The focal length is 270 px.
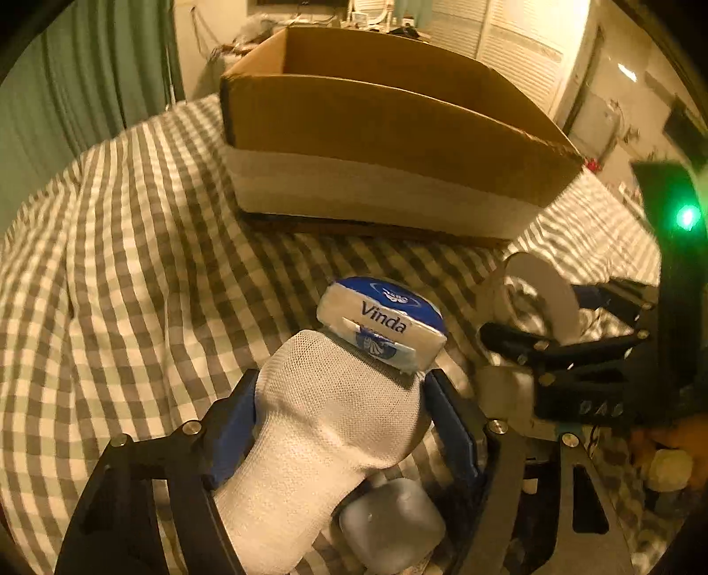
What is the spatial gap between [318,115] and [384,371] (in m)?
0.12

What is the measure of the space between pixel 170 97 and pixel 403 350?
2.20 metres

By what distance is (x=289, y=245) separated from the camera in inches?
7.02

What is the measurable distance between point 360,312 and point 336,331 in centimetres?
1.3

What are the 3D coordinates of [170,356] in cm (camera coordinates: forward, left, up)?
(12.5, 9.6, -3.3)

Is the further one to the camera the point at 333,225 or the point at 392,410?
the point at 333,225

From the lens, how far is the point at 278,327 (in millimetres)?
147

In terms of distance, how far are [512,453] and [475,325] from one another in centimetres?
11.3

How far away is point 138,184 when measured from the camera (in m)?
0.18

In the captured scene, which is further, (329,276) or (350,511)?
(329,276)

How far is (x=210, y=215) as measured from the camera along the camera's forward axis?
0.18 meters

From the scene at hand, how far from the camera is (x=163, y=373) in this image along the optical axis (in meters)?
0.12

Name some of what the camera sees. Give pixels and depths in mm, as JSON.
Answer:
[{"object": "white sock", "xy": [328, 412], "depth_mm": 95}, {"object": "cardboard box", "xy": [390, 128], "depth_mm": 110}]

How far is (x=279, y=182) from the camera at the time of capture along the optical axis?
0.14 meters

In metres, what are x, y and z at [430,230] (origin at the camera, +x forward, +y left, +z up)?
(0.179, -0.061, 0.046)

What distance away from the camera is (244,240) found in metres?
0.17

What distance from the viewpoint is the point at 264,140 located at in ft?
0.38

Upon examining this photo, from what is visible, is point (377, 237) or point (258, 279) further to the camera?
point (377, 237)
